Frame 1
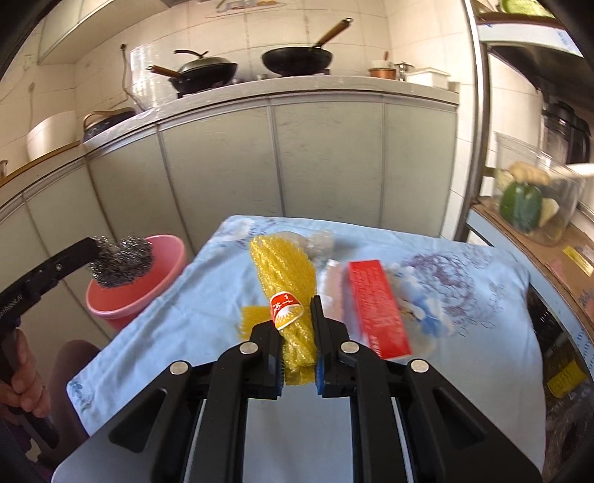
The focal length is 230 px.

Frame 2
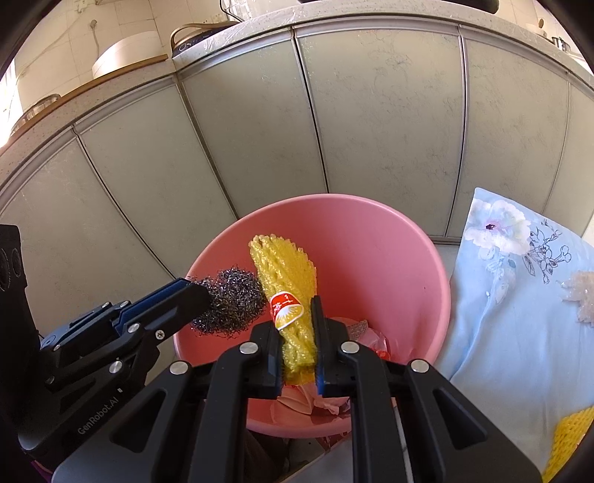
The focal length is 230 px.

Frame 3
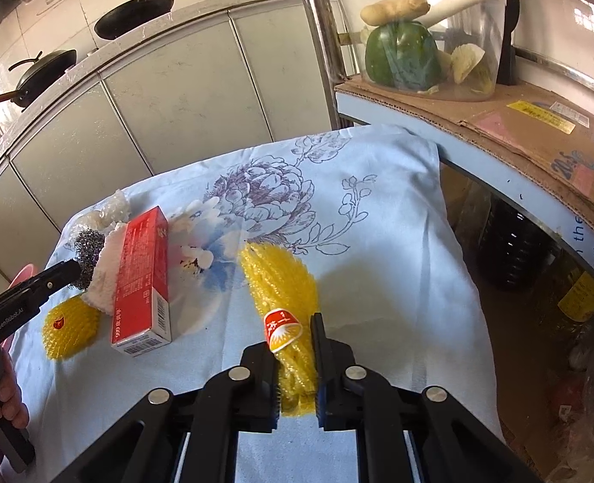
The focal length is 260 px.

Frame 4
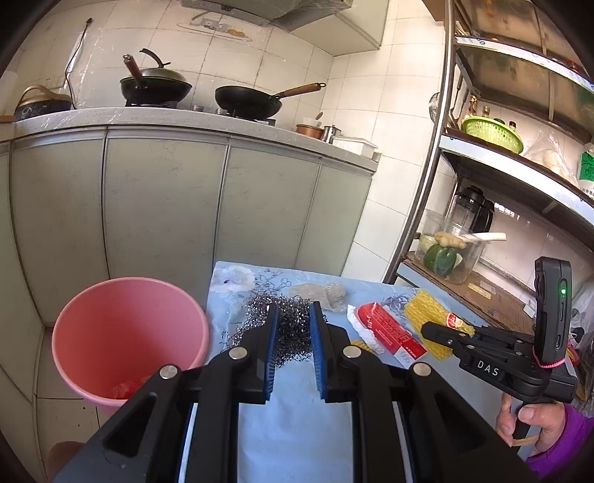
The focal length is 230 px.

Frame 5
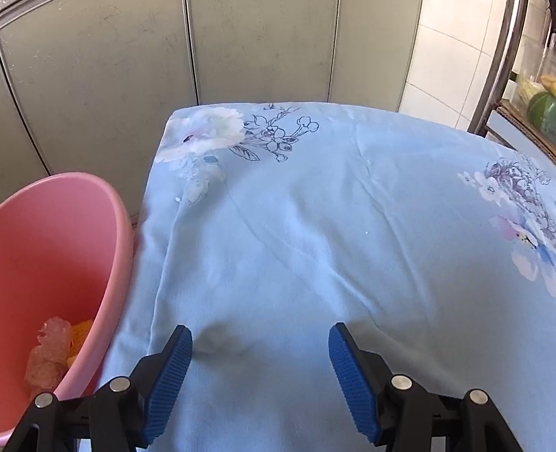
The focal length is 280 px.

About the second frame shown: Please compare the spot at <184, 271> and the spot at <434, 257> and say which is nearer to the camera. the spot at <434, 257>
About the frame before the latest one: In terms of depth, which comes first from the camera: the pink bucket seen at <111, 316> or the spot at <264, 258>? the pink bucket seen at <111, 316>
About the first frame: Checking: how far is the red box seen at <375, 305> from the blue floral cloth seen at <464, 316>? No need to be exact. about 12 cm
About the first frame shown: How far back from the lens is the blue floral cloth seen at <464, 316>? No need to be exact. about 21 cm
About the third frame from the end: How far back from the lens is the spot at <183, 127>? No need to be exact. about 67 cm
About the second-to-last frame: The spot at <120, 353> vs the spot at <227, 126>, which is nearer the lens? the spot at <120, 353>
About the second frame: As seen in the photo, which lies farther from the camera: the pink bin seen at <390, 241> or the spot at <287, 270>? the pink bin seen at <390, 241>
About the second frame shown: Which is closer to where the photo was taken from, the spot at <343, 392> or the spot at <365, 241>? the spot at <343, 392>
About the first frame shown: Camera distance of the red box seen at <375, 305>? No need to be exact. about 22 cm
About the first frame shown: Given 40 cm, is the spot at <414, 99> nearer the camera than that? no
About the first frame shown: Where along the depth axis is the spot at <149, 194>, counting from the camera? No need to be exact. about 72 cm
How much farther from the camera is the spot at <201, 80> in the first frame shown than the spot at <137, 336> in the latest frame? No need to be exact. 58 cm
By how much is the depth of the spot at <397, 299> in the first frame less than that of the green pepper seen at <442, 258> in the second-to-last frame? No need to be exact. 28 cm
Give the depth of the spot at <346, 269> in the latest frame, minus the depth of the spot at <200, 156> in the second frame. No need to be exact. -51 cm
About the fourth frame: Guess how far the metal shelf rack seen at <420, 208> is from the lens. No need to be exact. about 57 cm
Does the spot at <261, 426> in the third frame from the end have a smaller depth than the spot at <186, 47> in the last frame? yes
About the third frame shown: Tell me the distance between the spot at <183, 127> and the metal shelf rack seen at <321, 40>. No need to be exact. about 53 cm
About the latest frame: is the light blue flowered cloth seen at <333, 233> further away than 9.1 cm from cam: yes
